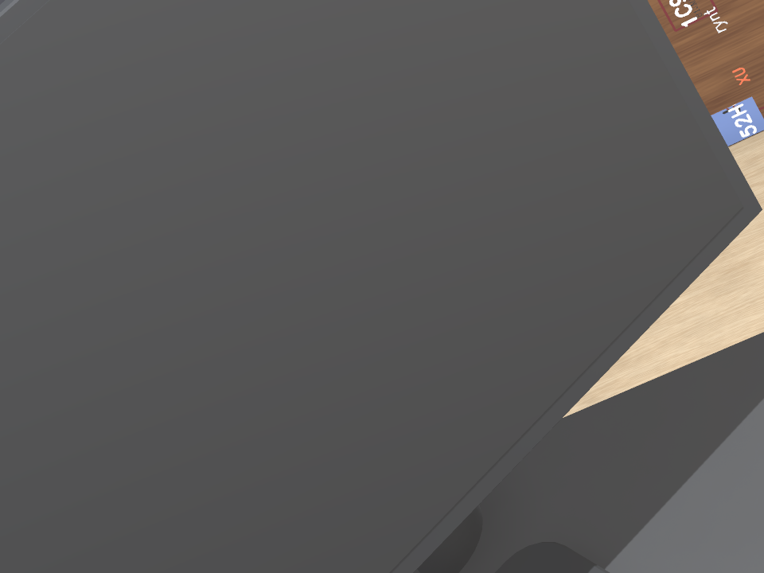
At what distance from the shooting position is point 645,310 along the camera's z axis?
3.306ft

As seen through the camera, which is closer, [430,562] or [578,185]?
[578,185]

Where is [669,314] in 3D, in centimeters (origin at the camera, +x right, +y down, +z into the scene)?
(32.8, 3.2, 234.9)

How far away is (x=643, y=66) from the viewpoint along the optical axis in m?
0.965

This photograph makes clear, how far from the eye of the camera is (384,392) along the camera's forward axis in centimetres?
93.4

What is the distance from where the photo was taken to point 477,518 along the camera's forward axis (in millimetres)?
1162

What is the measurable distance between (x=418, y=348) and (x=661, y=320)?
1443mm

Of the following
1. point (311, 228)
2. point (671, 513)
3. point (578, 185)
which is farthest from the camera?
point (671, 513)

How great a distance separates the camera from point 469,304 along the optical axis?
3.107ft

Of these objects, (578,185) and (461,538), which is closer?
(578,185)

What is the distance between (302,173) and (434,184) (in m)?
0.069

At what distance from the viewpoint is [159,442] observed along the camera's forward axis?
2.875 feet

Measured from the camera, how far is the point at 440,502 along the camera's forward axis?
3.180ft

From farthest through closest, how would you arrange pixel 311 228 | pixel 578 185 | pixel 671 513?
1. pixel 671 513
2. pixel 578 185
3. pixel 311 228

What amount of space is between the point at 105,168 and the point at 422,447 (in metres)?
0.219

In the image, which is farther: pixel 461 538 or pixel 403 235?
pixel 461 538

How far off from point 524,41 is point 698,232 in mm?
152

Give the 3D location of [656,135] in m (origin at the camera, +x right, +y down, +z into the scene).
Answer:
(0.131, -0.072, 0.981)

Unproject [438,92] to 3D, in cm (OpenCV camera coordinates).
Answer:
(2.5, -8.5, 90.6)

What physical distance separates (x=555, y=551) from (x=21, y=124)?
43.5cm

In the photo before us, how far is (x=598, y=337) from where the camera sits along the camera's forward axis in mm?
995

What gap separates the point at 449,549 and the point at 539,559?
2.26 inches

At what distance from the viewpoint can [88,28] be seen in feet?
2.649
